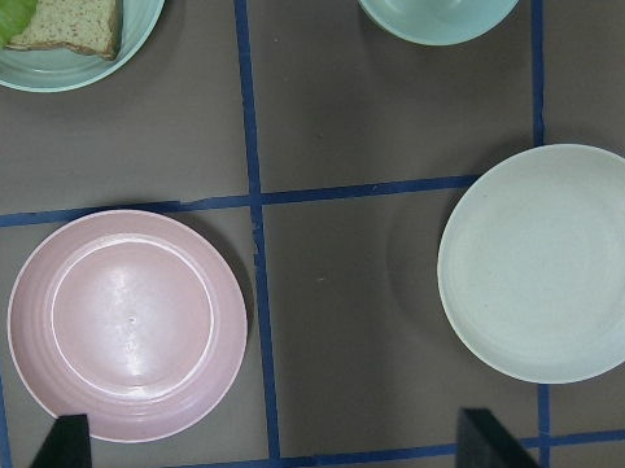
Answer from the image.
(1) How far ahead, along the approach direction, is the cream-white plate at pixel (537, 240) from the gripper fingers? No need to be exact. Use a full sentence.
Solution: The gripper's remaining advance to be level with the cream-white plate at pixel (537, 240) is 35 cm.
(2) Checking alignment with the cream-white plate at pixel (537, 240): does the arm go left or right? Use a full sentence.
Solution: To line up with the cream-white plate at pixel (537, 240), the gripper must shift right.
